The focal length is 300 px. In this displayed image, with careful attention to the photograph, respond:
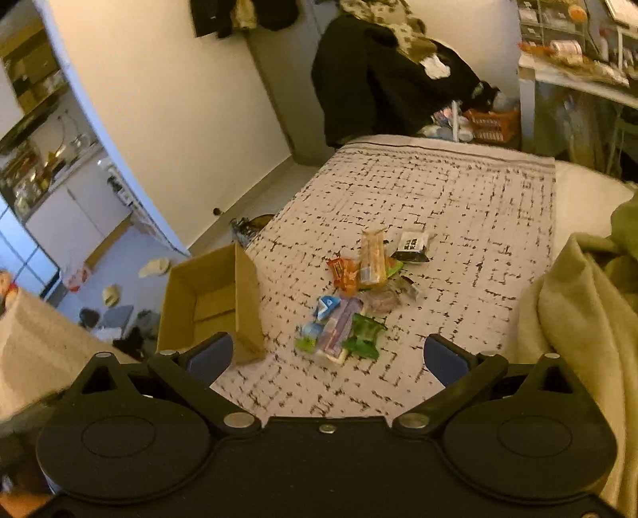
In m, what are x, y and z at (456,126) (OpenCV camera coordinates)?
(0.371, -0.390, 0.735)

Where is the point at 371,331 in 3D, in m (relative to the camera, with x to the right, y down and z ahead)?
(0.059, 0.093, 0.396)

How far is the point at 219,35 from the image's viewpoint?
3.723 ft

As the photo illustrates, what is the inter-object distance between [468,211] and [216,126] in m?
1.376

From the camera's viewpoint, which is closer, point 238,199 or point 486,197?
point 486,197

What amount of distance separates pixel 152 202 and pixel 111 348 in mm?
776

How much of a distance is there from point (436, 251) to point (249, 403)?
1.274 ft

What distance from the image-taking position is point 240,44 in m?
1.288

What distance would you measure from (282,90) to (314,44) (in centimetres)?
40.7

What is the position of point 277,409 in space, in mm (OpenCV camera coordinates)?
(-71, 209, 383)

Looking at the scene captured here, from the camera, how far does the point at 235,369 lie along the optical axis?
0.457m

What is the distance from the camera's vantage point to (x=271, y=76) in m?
1.455

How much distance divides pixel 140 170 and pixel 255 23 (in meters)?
0.891

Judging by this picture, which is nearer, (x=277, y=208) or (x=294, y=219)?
(x=294, y=219)

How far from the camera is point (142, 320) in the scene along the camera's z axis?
1282 millimetres

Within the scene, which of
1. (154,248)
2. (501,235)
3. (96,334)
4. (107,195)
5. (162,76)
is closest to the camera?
(501,235)

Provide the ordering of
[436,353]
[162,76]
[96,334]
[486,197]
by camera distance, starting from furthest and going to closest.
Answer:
[96,334], [162,76], [486,197], [436,353]

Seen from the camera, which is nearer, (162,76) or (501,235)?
(501,235)

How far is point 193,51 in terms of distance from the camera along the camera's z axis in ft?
3.641

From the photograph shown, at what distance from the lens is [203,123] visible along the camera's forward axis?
4.348 feet

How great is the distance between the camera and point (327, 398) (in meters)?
0.371

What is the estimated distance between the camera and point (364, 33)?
60.3 centimetres

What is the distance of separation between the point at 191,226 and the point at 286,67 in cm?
100.1
